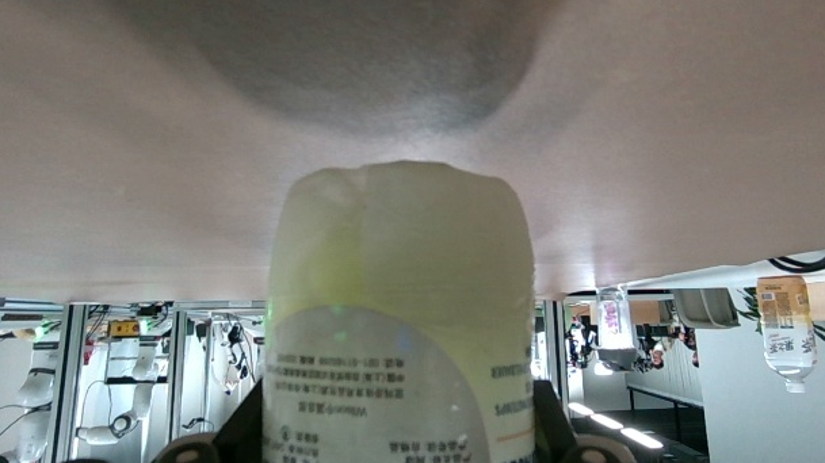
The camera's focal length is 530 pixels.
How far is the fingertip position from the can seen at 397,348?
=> The gap between the jaw tips and the can seen at 397,348 is about 62 mm.
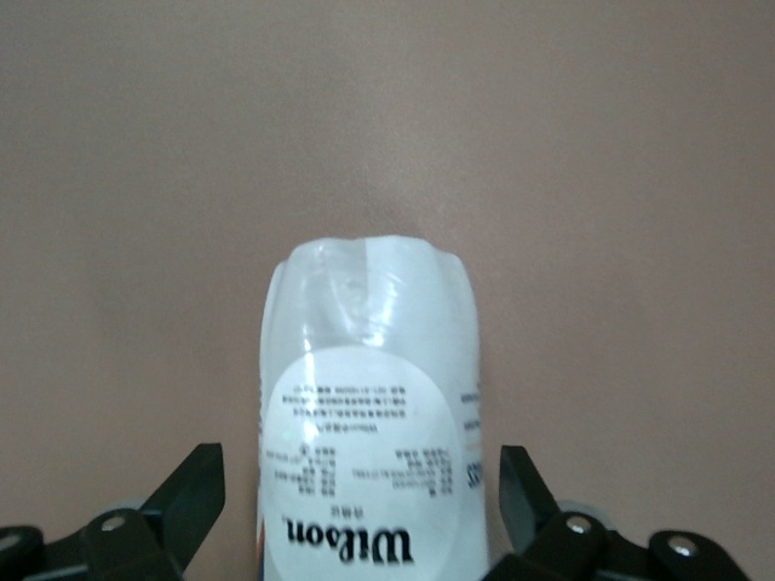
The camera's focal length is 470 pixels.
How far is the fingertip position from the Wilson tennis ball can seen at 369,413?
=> The gap between the jaw tips and the Wilson tennis ball can seen at 369,413 is about 45 mm.
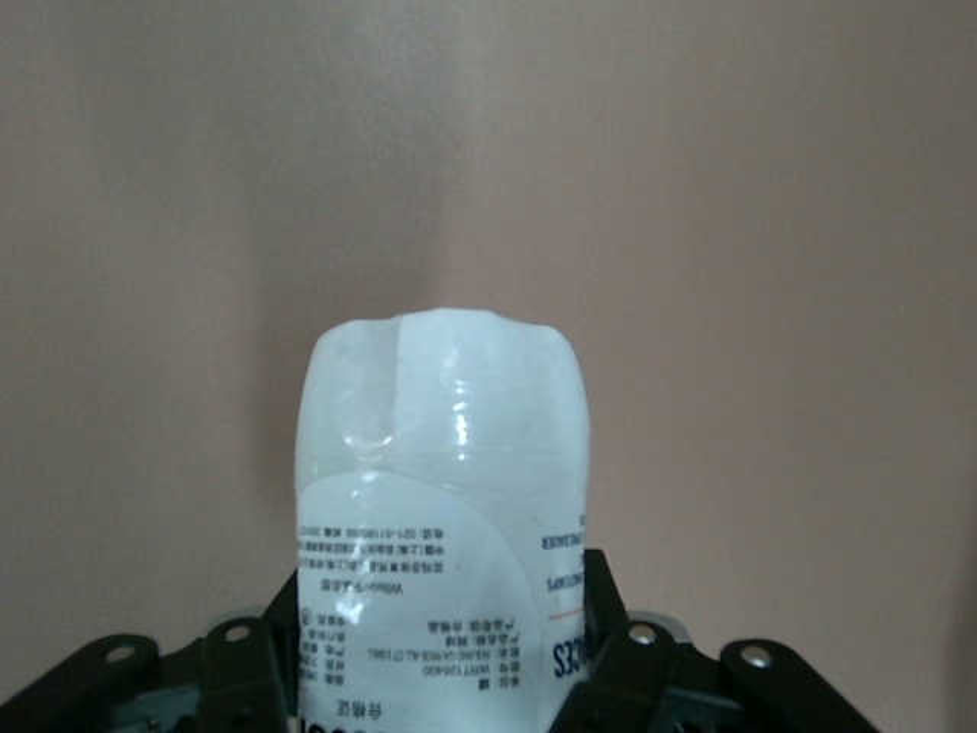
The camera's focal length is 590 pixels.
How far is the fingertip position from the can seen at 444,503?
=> The gap between the jaw tips and the can seen at 444,503 is about 61 mm.
